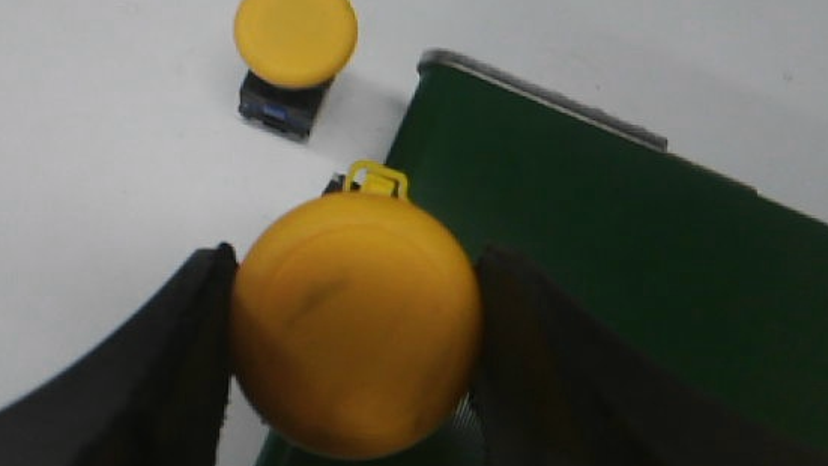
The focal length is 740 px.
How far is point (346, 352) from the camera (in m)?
0.112
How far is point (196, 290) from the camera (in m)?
0.105
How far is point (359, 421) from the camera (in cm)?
11.1
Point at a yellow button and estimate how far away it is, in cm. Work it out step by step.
Pixel: (296, 24)
Endpoints: (235, 30), (356, 30)
Size in the image = 356 - 235 = 121 px
Actual size ~ 3.8 cm
Depth = focal length * actual size / size in the image = 740 * 3.8 / 121 = 23.2 cm
